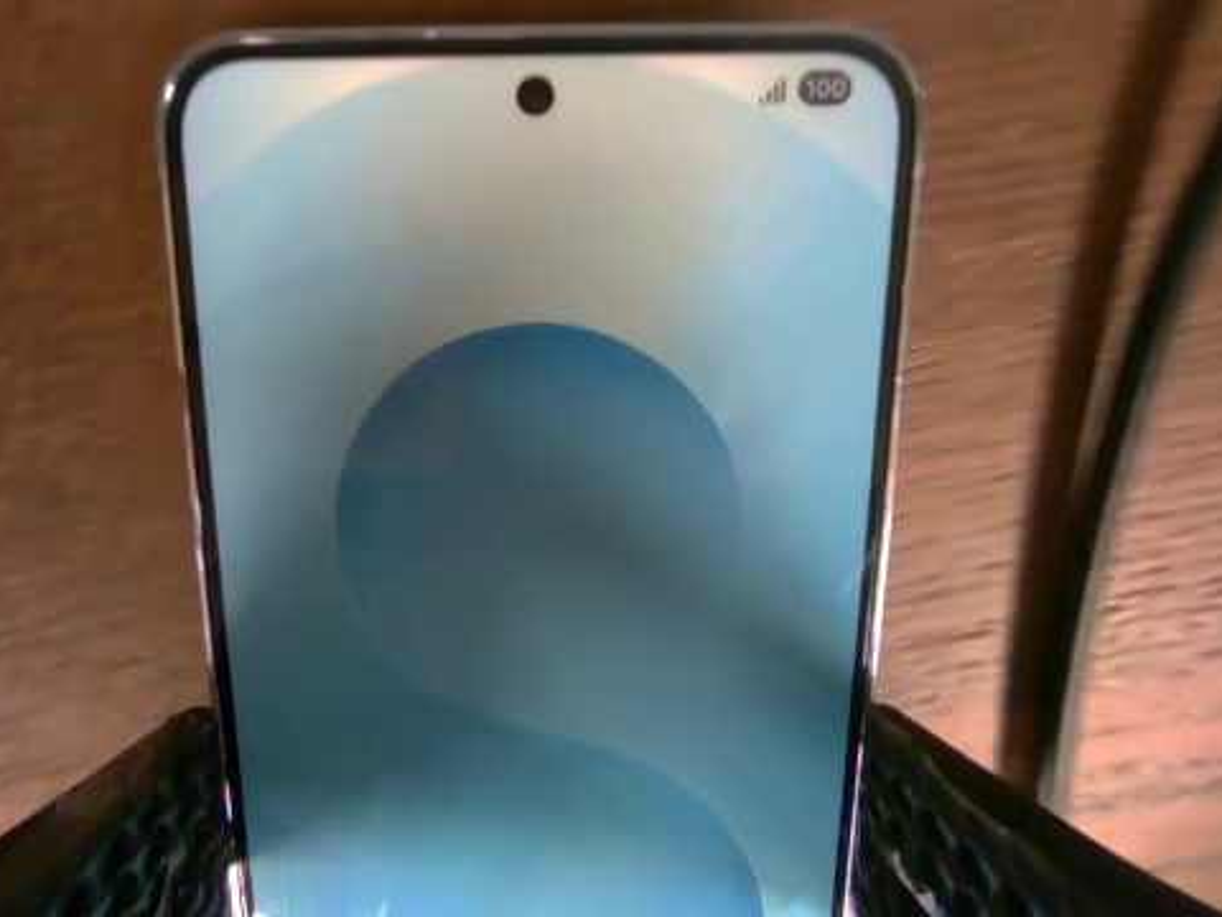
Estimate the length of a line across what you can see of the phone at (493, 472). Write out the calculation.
Physical size: about 6.8 cm
Opposite edges: (194, 475), (887, 470)
Size in pixels = sqrt((887 - 194)^2 + (475 - 470)^2) = 693 px
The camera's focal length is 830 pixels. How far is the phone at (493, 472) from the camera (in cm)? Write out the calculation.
Depth = focal length * physical size / size in pixels = 830 * 6.8 / 693 = 8.1 cm
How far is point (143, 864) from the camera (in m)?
0.076
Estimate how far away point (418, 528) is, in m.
0.082
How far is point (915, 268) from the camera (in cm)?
9.0
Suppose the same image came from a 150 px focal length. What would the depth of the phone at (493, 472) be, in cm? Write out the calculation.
Depth = focal length * physical size / size in pixels = 150 * 6.8 / 693 = 1.5 cm
